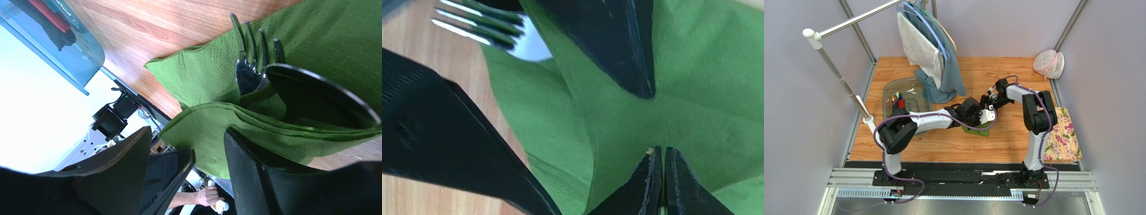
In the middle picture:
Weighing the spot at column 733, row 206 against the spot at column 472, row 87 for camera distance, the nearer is the spot at column 733, row 206.
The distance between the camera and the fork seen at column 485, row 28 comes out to 0.218 meters.
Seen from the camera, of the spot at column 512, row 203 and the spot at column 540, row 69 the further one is the spot at column 540, row 69.
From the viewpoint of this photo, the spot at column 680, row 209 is 0.089 meters away.
